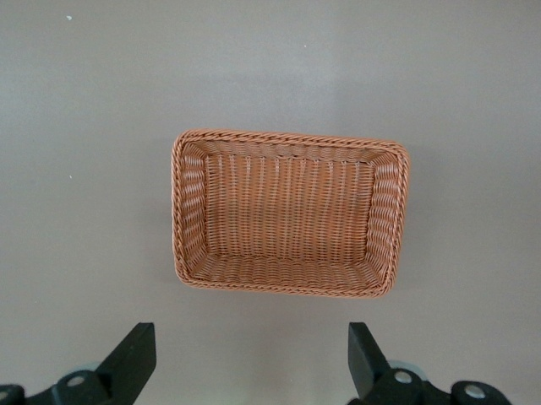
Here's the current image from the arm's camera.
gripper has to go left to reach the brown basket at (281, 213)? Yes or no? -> No
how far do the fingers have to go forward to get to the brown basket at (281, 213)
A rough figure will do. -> 15 in
